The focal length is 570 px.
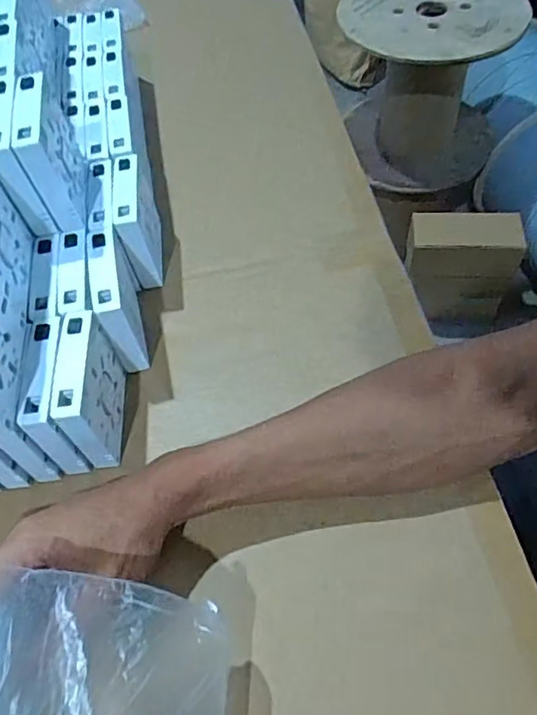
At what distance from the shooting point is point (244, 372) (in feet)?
1.537

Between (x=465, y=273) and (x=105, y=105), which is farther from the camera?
(x=465, y=273)

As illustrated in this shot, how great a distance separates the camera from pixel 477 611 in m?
0.362

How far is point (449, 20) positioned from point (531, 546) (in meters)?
0.926

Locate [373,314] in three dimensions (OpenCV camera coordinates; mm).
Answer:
(90, -37, 488)

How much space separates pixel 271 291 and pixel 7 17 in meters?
0.324

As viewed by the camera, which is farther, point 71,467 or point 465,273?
point 465,273

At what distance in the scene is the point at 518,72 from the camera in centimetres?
129.2

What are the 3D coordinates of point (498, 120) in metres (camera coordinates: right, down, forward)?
(0.511, -0.526, 1.248)

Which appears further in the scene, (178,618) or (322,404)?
(322,404)

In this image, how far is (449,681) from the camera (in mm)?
343

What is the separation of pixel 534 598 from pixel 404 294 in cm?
25.0

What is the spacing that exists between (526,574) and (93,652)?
0.265 metres

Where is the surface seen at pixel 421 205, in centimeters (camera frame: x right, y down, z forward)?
(33.9, -33.7, 124.8)

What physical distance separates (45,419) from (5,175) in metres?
0.179

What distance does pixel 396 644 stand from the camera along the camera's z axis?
35.6 cm

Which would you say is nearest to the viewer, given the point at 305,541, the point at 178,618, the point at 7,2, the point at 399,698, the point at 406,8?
the point at 178,618

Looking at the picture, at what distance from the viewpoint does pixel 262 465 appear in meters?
0.366

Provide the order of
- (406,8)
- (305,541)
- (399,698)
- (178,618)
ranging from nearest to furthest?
(178,618)
(399,698)
(305,541)
(406,8)

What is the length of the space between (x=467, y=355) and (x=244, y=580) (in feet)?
0.682

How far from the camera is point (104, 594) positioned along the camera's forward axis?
30.0 centimetres

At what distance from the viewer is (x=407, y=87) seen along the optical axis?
1.176m

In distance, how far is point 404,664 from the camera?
1.147 ft
